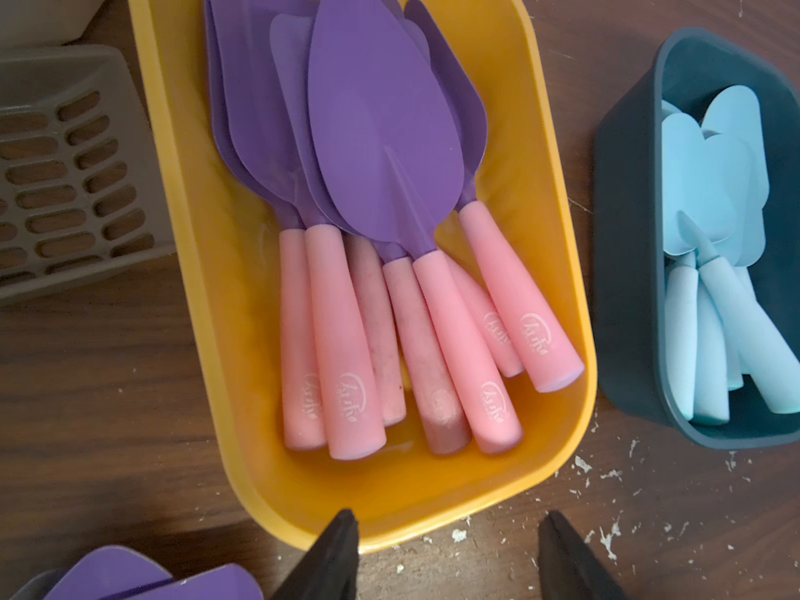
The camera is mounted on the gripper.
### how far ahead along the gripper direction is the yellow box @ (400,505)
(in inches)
1.2

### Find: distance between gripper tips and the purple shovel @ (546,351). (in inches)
3.6

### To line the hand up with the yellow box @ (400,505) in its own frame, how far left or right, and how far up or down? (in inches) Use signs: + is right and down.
(-0.7, 1.8)

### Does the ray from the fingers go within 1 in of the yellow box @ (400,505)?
nope

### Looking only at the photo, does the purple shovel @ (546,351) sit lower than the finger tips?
nope

